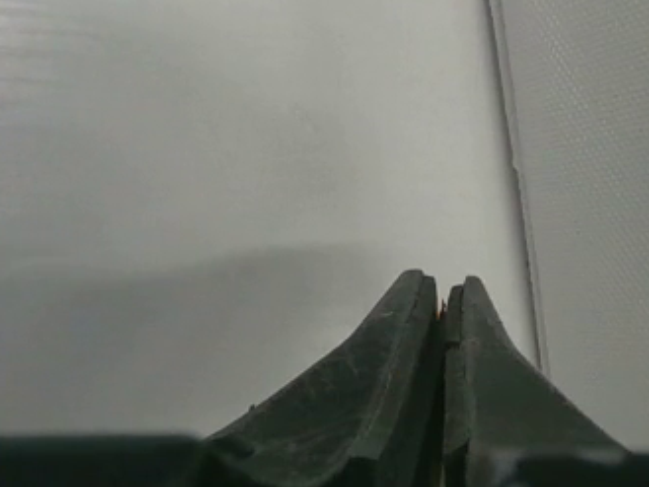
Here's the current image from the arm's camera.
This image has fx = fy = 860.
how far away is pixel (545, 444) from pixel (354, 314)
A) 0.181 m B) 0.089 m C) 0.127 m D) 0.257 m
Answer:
C) 0.127 m
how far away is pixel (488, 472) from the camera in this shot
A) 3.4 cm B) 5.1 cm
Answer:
A) 3.4 cm
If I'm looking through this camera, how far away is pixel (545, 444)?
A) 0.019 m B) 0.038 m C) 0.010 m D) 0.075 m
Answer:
D) 0.075 m
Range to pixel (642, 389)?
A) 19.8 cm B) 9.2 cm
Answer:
A) 19.8 cm
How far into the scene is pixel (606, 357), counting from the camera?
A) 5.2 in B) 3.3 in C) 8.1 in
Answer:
C) 8.1 in
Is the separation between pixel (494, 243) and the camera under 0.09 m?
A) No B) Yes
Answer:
A) No
